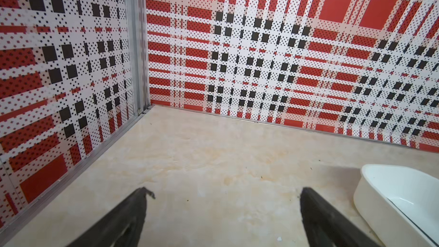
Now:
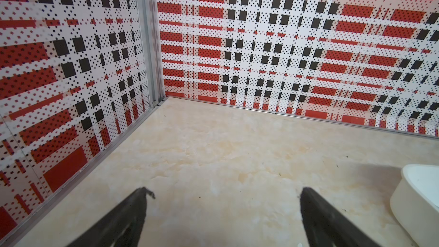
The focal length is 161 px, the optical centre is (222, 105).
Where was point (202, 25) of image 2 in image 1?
[190, 38]
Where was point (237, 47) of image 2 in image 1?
[222, 59]
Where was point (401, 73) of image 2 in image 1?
[361, 88]
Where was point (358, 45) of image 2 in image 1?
[327, 63]
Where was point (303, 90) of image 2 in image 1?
[281, 100]
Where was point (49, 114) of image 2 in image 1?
[32, 120]
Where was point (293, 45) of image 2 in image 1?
[272, 60]
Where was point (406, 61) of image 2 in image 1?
[364, 78]
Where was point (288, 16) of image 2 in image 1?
[268, 35]
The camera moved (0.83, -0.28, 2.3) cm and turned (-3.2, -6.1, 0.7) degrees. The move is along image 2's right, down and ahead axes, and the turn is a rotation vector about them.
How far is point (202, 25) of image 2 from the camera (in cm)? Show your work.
Match in image 1: (190, 38)
Lens distortion: small, but non-square pixels can throw off triangulation
Depth ~ 43.3 cm
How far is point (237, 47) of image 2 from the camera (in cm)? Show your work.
Match in image 1: (222, 59)
Lens distortion: small
Corrected for the turn = (222, 59) rotated by (3.2, 6.1, -0.7) degrees = (239, 49)
Disparity in x = 239 - 237 = 2 px, too small to triangulate
Depth ~ 44.9 cm
